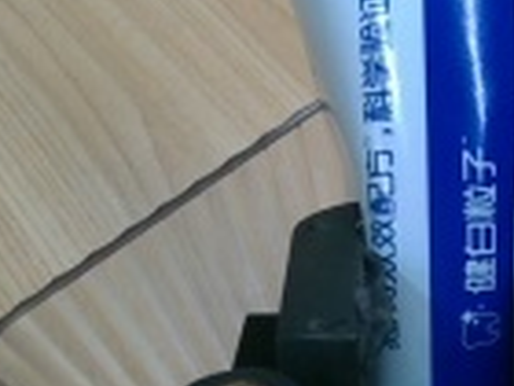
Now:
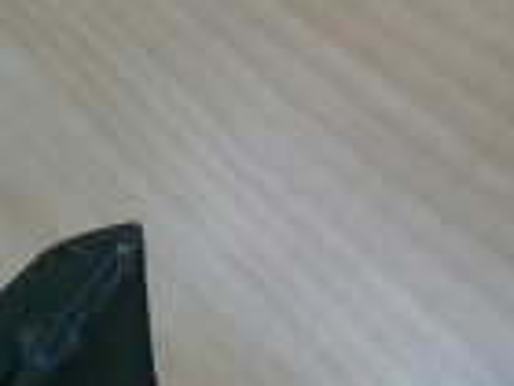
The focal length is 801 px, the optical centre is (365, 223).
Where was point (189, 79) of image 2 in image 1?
out of view
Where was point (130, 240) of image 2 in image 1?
on the gripper
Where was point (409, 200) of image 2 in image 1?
out of view
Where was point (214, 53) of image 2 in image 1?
out of view
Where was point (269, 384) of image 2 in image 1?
out of view
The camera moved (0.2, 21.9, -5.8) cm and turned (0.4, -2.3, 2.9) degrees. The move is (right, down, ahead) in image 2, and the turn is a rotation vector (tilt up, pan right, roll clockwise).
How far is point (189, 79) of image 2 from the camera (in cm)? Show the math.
Same point in image 1: out of view, so can't triangulate
Estimated depth ~ 19.2 cm
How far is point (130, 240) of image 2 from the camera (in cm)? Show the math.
Same point in image 1: it moves with the camera, so can't triangulate
Estimated depth ~ 9.1 cm
